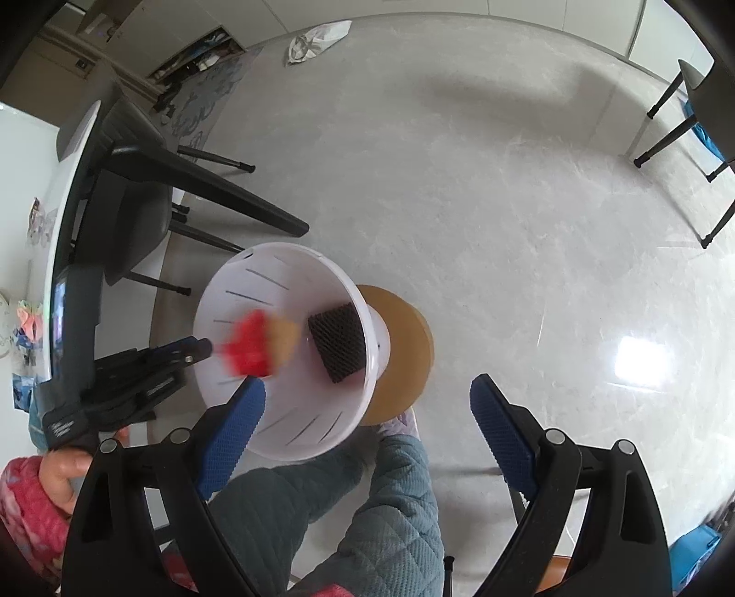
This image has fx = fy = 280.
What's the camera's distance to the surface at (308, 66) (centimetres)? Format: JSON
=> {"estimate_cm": 103.9}
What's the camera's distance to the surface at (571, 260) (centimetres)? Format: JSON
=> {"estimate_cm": 65.3}
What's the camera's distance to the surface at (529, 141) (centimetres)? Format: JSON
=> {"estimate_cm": 71.1}
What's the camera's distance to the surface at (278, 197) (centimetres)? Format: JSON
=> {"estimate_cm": 96.9}
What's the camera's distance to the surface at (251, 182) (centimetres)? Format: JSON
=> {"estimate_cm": 102.3}
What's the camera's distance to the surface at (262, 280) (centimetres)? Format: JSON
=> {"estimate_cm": 37.6}
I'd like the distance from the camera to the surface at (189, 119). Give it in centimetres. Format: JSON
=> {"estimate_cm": 133.7}
